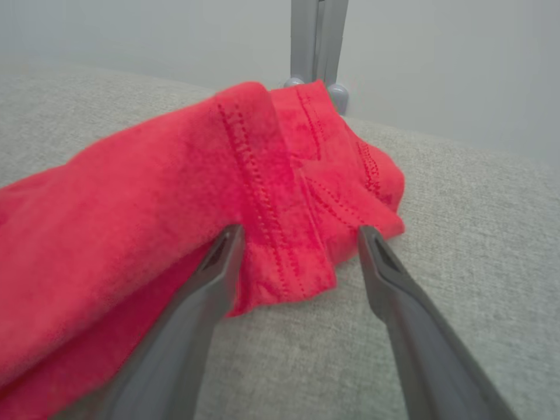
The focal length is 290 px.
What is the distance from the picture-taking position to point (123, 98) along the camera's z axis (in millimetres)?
199

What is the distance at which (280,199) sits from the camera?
0.353 feet

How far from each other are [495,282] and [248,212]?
0.102 meters

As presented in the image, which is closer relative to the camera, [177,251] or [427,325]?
[427,325]

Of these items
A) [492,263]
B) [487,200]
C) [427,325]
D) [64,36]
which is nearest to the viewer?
[427,325]

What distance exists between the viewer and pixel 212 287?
0.077 meters

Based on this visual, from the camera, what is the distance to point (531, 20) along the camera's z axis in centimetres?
31.5

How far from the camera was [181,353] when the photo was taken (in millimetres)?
63

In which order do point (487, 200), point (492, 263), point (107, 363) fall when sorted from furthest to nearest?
point (487, 200) > point (492, 263) > point (107, 363)

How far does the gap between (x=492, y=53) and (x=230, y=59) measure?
0.381 metres

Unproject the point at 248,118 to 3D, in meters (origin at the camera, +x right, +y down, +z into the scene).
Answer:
(-0.011, -0.033, 0.103)

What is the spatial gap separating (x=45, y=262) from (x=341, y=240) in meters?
0.099

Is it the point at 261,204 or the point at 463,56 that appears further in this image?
the point at 463,56

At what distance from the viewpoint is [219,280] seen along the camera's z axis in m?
0.080

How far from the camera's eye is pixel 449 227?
129mm

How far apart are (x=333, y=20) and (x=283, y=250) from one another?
404 millimetres

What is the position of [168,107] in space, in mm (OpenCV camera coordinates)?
(-74, -68, 193)

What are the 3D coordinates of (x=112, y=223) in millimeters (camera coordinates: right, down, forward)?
(-52, 4, 90)

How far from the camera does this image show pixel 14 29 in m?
0.572

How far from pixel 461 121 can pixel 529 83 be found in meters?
0.094

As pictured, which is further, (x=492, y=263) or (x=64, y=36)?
(x=64, y=36)

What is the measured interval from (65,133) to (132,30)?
44.0 centimetres

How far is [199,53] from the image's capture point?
48.9 cm
